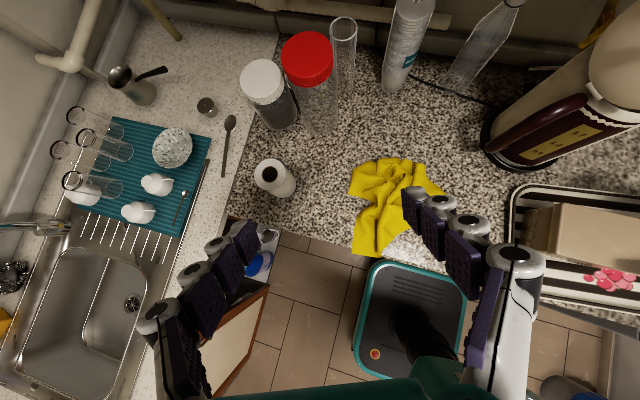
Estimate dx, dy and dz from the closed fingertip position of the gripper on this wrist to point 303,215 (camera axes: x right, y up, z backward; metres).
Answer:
(-0.047, -0.025, -0.431)

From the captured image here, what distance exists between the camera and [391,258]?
1.774 feet

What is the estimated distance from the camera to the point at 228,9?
0.639 metres

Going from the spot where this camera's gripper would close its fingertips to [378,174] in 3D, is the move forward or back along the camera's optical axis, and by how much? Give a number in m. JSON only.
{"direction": "forward", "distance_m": 0.398}

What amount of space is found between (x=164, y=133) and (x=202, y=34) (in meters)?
0.350

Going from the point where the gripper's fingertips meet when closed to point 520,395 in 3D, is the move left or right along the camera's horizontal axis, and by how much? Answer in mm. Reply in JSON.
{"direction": "right", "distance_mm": 39}

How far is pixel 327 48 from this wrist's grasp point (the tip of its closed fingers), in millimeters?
366

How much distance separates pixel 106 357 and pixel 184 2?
1124mm

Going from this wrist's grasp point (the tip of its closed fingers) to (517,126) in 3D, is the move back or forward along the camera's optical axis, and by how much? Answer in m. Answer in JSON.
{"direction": "forward", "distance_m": 0.236}

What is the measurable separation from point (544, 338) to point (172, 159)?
6.376ft

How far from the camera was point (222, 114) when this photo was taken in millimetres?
652

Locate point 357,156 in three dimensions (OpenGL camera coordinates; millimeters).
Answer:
(98, 113, -587)

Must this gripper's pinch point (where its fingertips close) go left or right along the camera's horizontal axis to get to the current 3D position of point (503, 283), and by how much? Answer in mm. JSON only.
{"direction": "right", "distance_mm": 49}

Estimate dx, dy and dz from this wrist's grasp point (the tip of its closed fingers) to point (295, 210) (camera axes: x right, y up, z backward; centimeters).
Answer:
(-6.8, -1.2, -43.5)

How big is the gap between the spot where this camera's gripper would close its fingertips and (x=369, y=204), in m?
0.433

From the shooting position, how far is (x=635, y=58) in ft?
0.889

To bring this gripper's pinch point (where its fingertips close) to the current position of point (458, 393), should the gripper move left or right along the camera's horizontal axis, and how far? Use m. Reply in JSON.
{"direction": "right", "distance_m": 0.023}

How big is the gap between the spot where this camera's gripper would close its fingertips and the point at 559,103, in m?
0.431

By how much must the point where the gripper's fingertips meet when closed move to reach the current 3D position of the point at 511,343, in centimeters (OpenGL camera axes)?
(4.3, -2.0, 9.3)

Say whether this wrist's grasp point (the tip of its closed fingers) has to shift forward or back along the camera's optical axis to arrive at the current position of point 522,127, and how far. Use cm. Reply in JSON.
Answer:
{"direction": "forward", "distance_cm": 22.7}
